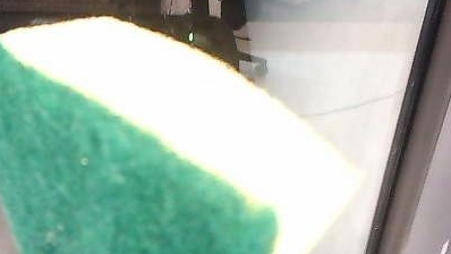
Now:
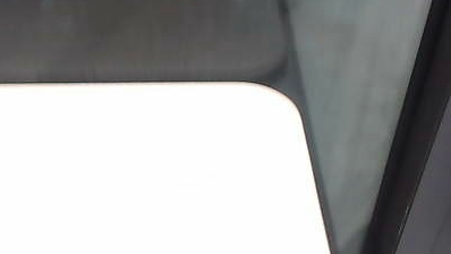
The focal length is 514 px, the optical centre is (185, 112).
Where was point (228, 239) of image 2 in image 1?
out of view
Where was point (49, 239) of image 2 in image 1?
out of view
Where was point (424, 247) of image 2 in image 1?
out of view
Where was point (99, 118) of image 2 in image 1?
out of view
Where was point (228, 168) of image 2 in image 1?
out of view
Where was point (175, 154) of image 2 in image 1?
out of view
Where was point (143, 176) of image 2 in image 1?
out of view
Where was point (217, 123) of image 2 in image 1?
out of view
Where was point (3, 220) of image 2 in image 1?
out of view
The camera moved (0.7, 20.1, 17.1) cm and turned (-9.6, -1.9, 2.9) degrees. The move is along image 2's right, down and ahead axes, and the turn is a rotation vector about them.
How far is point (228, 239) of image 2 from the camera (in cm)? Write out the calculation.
Same point in image 1: out of view, so can't triangulate
Depth by eye: about 31.7 cm
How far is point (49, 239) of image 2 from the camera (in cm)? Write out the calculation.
Same point in image 1: out of view, so can't triangulate
Depth by eye: about 32.2 cm
